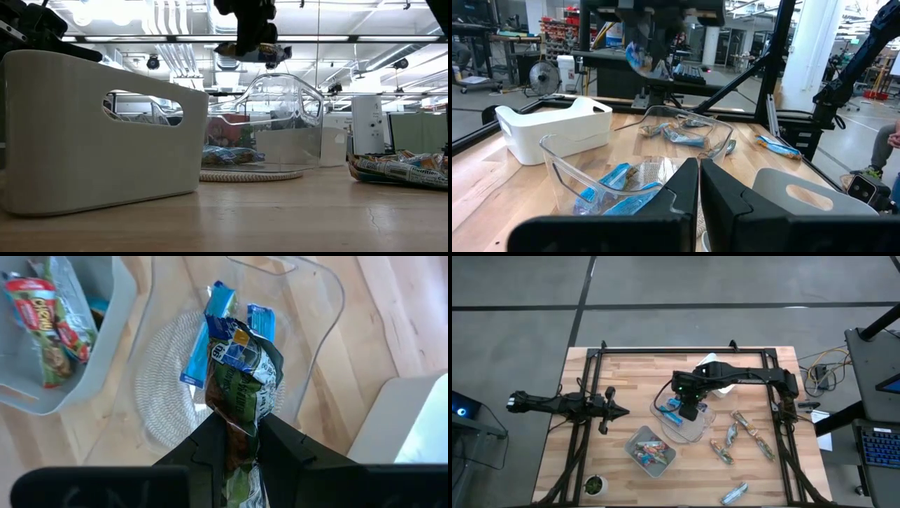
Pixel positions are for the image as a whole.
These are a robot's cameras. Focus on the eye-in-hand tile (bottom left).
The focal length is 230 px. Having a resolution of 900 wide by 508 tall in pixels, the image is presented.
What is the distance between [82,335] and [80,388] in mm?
61

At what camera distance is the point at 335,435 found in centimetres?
30.0

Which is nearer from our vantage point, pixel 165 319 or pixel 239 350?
pixel 239 350

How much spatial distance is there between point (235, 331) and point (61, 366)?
272mm

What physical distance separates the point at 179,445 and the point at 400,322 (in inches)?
13.77

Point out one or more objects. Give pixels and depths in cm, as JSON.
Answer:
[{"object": "greenish-brown granola bar", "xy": [241, 385], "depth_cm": 8.7}, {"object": "round woven mat", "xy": [165, 385], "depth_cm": 30.1}]

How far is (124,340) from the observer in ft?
1.005

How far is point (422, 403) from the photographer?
8.71 inches

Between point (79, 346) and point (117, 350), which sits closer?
point (79, 346)

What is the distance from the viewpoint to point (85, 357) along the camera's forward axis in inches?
10.17

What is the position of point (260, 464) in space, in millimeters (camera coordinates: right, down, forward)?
(15, 34, 93)

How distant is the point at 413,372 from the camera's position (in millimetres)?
297

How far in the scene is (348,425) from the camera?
0.299 metres

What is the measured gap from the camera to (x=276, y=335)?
11.80 inches

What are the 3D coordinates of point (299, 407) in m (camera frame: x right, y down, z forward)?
(0.102, 0.034, 0.303)

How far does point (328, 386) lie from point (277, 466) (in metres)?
0.257

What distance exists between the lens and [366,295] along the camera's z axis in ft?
0.979

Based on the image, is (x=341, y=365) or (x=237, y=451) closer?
(x=237, y=451)
